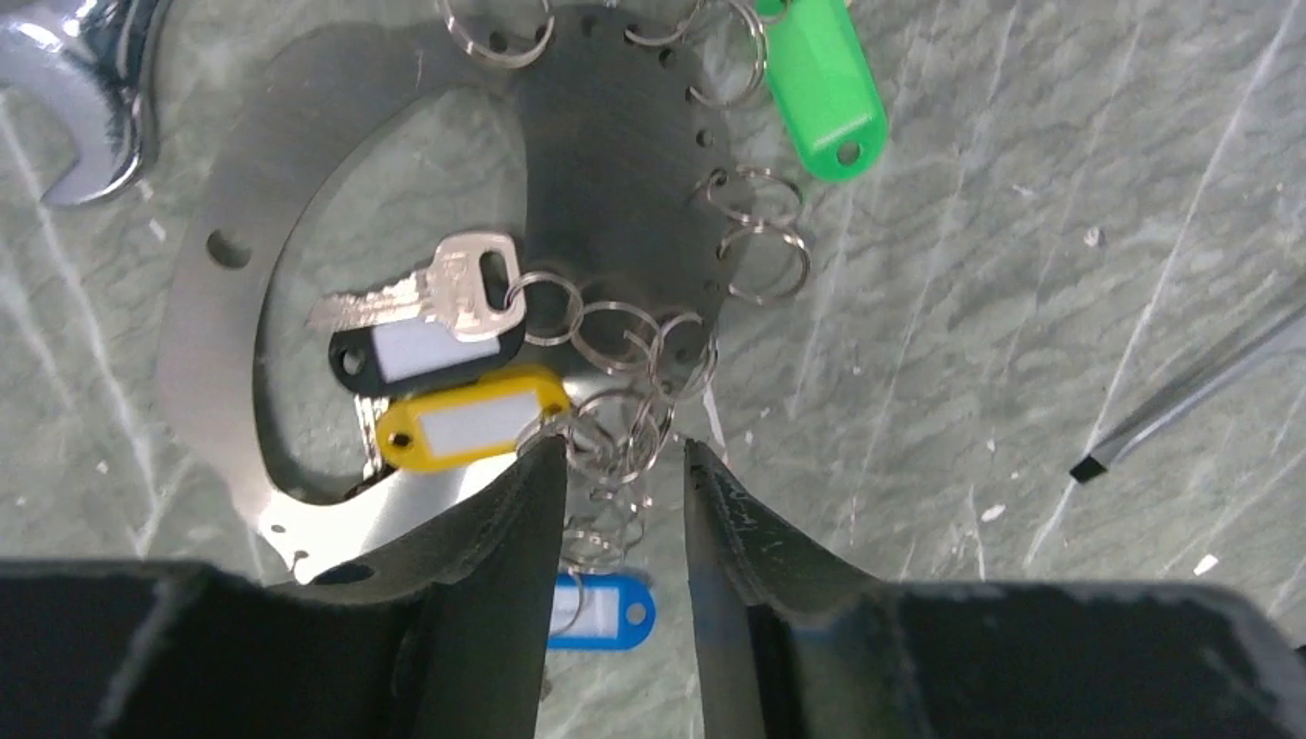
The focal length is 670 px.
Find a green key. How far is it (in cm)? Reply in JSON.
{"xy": [818, 70], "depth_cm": 15.0}
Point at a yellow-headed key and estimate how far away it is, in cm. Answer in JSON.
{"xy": [442, 430], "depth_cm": 16.8}
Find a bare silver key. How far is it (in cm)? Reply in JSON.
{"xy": [442, 296], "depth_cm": 15.9}
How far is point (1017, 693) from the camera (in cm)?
3.1
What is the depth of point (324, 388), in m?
0.17
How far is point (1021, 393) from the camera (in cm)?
20.5
